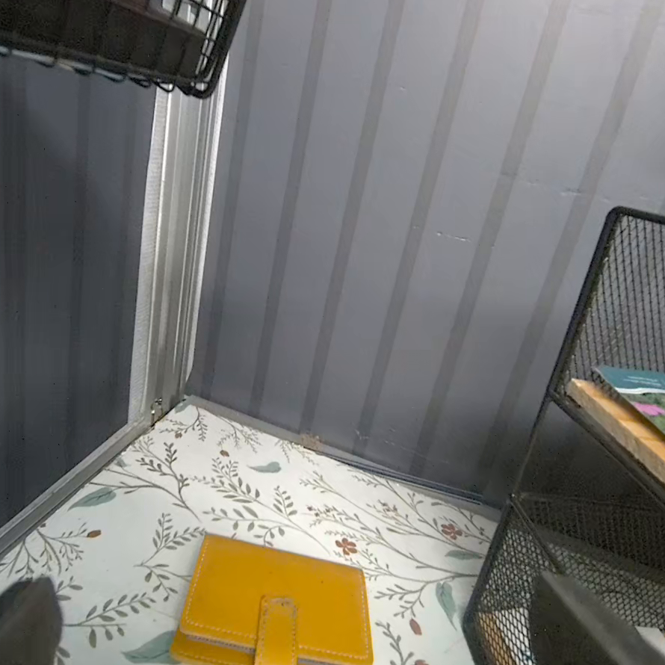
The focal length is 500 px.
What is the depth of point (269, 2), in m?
0.411
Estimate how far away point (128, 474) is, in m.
0.387
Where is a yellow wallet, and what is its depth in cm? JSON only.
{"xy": [275, 610], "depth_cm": 28.0}
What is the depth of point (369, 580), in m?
0.338
